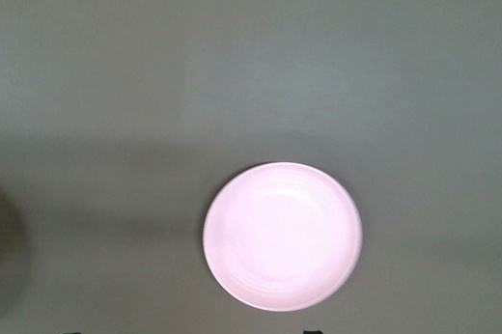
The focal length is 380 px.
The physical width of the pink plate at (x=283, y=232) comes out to 0.201 meters.
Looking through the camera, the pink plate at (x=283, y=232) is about 0.488 meters away.
